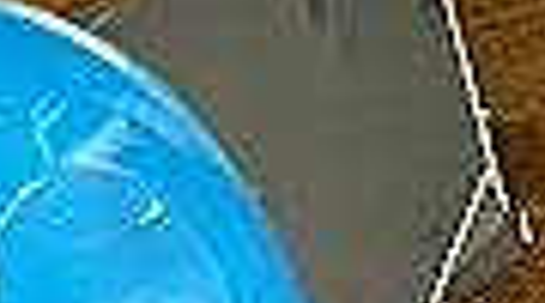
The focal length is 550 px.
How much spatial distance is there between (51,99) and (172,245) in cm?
5.7

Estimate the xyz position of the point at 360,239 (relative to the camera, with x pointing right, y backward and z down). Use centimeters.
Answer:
(6.5, -43.3, 6.6)

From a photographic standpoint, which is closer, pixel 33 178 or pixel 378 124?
pixel 33 178

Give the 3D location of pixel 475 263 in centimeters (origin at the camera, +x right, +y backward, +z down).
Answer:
(15.1, -44.5, 8.4)

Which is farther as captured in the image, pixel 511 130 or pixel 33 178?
pixel 511 130

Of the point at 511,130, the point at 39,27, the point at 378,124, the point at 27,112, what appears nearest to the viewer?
the point at 39,27

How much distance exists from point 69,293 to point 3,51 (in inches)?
3.36

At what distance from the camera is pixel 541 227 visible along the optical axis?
0.60 m

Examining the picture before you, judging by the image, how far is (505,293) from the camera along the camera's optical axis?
66.7 centimetres

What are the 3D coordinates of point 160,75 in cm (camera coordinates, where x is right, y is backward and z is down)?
(-10.9, -52.3, -7.4)

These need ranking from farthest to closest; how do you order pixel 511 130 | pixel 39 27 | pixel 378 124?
pixel 511 130
pixel 378 124
pixel 39 27

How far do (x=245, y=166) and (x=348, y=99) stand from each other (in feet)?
0.33

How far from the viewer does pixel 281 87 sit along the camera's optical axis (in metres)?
0.46

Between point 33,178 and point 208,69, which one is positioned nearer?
point 33,178

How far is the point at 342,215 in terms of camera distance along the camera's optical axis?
1.442 ft

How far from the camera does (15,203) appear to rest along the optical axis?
17.6 cm

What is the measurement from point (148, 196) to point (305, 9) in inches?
12.59

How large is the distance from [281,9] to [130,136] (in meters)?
0.33

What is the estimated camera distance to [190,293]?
0.545ft

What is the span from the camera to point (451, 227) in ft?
1.36

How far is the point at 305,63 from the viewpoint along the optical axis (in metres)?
0.45

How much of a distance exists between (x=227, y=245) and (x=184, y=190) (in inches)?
0.78

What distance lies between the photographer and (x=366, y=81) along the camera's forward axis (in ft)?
1.47
